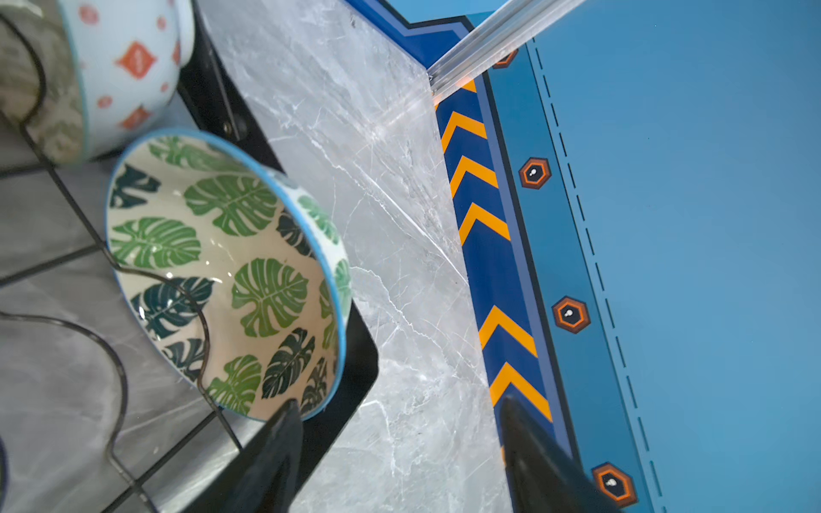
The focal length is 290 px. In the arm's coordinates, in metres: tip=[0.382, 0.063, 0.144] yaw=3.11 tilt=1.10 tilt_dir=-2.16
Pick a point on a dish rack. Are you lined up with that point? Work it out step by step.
Dish rack: at (360, 355)
Spot straight below the gripper: (334, 406)
Offset right in the image ≈ 0.041 m
Offset up in the image ≈ 0.022 m
Image right, in the arm's axes = (cos(yaw), sin(yaw)) = (cos(3.11), sin(3.11)) = (-1.000, 0.032)
Image up, in the arm's axes = (-sin(yaw), cos(yaw)) = (-0.032, -1.000)
Move = offset right * image right + offset up * image up = 0.041 * (-1.000, 0.032) + 0.022 * (-0.032, -1.000) = (-0.042, -0.021) m
Target = tip + move = (0.382, 0.063) + (-0.042, -0.021) = (0.340, 0.042) m
Length of the move = sqrt((-0.042)^2 + (-0.021)^2) = 0.047 m
Lined up (within 0.02 m)? 0.047 >= 0.02, so no
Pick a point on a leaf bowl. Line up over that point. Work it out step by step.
Leaf bowl: at (226, 275)
Spot straight below the gripper: (334, 406)
Offset right in the image ≈ -0.034 m
Offset up in the image ≈ 0.061 m
Image right, in the arm's axes = (cos(yaw), sin(yaw)) = (cos(3.11), sin(3.11)) = (-1.000, 0.032)
Image up, in the arm's axes = (-sin(yaw), cos(yaw)) = (-0.032, -1.000)
Move = offset right * image right + offset up * image up = -0.034 * (-1.000, 0.032) + 0.061 * (-0.032, -1.000) = (0.032, -0.062) m
Target = tip + move = (0.382, 0.063) + (0.032, -0.062) = (0.414, 0.001) m
Length of the move = sqrt(0.032^2 + (-0.062)^2) = 0.070 m
Already lined up (within 0.02 m)? 0.070 >= 0.02, so no
